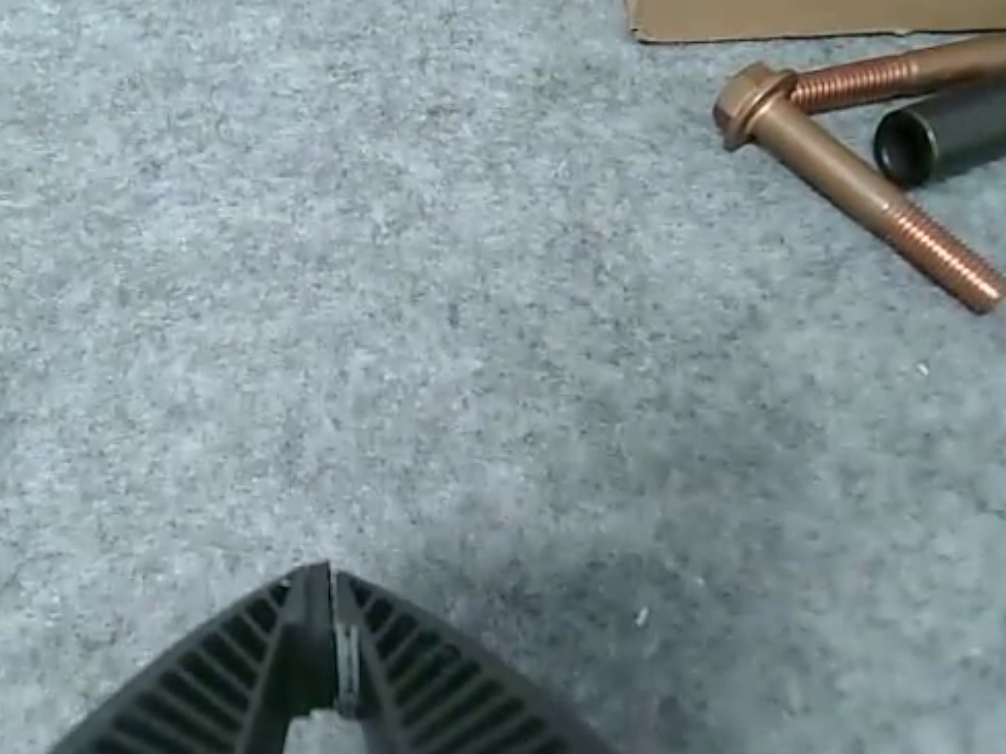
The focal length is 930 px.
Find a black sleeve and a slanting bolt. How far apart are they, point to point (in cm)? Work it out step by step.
Black sleeve: at (961, 129), depth ≈ 20.2 cm
Slanting bolt: at (858, 186), depth ≈ 20.4 cm
Difference across the image ≈ 2.5 cm
Depth difference = 20.4 - 20.2 = 0.2 cm
Straight-line distance = sqrt(difference across the image^2 + depth difference^2) = sqrt(2.5^2 + 0.2^2) = 2.5 cm
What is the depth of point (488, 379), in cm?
19.6
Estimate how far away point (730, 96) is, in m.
0.214
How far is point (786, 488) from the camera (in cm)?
18.2
